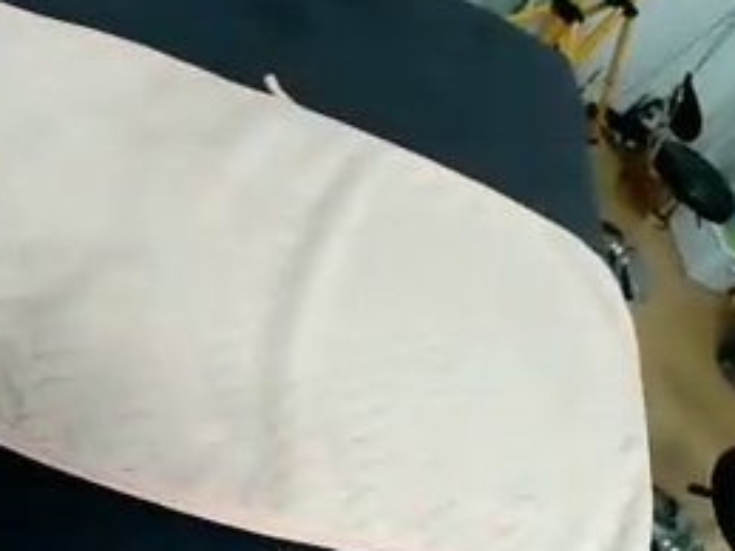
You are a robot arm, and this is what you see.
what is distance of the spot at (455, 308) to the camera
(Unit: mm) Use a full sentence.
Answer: Along the camera's viewing axis, the spot at (455, 308) is 440 mm out.
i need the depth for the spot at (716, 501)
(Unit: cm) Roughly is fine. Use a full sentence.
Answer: From where the picture was taken, the spot at (716, 501) is about 97 cm away.
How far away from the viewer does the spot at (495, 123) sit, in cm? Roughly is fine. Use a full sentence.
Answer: In camera coordinates, the spot at (495, 123) has a depth of 62 cm.
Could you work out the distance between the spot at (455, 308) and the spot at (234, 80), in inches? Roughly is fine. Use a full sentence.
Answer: A straight line from the spot at (455, 308) to the spot at (234, 80) would be 11 in long.
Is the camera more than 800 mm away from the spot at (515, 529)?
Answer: No.
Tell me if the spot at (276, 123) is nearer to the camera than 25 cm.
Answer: No.
